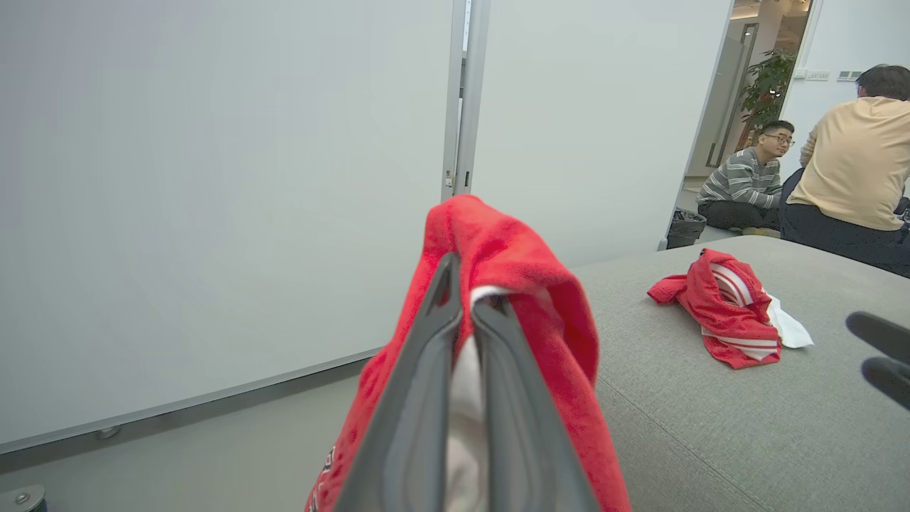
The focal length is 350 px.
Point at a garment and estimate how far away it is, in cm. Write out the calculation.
Pixel: (743, 182)
Endpoints: (737, 201), (741, 150)
Span in the image = sqrt((741 - 737)^2 + (201 - 150)^2) = 51 px
Actual span: about 33.1 cm
Depth = focal length * actual span / span in the image = 350 * 33.1 / 51 = 227.2 cm
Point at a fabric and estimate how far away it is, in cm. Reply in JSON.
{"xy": [728, 214], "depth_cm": 230.0}
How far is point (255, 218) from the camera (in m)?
0.603
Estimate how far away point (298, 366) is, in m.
0.741
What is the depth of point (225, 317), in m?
0.631
